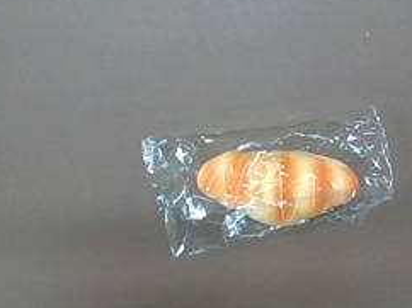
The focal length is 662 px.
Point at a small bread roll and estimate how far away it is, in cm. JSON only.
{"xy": [278, 184], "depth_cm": 50.7}
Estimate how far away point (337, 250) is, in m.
0.55
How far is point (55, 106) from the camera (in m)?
0.52
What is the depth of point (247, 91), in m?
0.53
